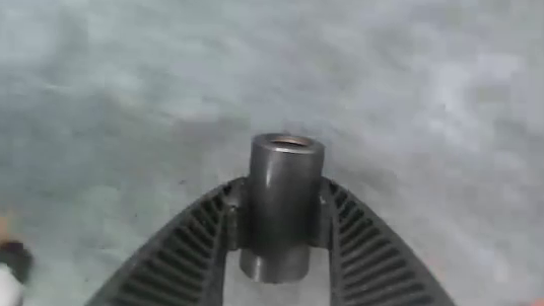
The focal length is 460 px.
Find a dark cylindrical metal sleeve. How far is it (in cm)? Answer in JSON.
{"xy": [286, 162], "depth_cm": 10.9}
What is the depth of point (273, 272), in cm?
11.5
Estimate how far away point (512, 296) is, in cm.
13.6
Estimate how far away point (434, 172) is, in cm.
12.9
